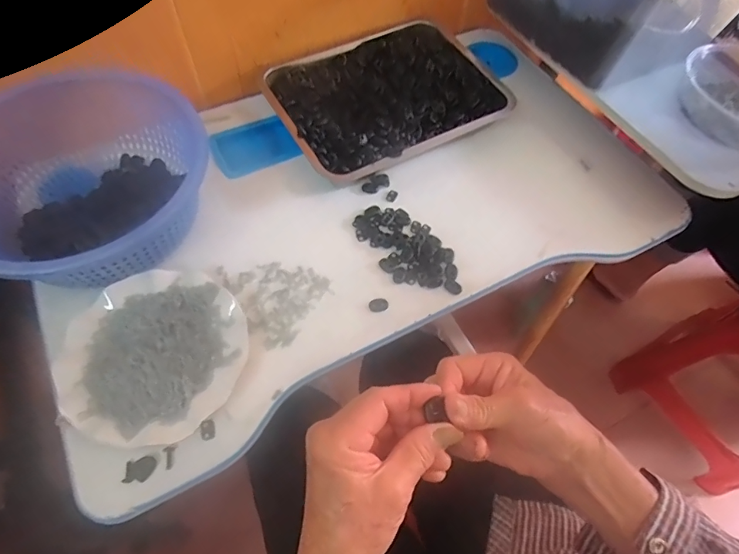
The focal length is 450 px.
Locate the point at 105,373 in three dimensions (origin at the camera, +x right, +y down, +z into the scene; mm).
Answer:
(-258, 95, 442)

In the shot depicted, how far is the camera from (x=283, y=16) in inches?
24.65

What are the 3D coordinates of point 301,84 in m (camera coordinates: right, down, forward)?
(-0.095, -0.270, 0.632)

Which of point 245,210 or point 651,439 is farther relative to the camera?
point 651,439

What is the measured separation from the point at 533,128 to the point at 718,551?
54.3 centimetres

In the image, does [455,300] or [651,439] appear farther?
[651,439]

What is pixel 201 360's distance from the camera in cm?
45.8

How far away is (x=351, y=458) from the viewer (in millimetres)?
268

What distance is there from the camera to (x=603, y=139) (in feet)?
2.212

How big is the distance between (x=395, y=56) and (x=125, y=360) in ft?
1.764

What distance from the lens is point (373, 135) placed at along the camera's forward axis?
584 millimetres

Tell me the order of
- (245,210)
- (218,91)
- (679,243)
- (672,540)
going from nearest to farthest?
(672,540) → (245,210) → (218,91) → (679,243)

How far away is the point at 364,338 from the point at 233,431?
0.163m

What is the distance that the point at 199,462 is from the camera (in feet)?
1.425

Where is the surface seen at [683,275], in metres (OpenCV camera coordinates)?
(0.745, -0.003, 1.069)

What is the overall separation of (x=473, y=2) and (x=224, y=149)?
0.458m

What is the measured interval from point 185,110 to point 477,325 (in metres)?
0.874

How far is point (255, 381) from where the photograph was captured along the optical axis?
467 mm

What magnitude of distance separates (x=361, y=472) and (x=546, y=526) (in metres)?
0.284

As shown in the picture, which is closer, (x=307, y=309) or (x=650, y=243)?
(x=307, y=309)

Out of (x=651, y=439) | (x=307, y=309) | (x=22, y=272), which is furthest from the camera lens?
(x=651, y=439)

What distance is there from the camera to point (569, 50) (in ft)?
2.014

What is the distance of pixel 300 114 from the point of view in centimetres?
61.1
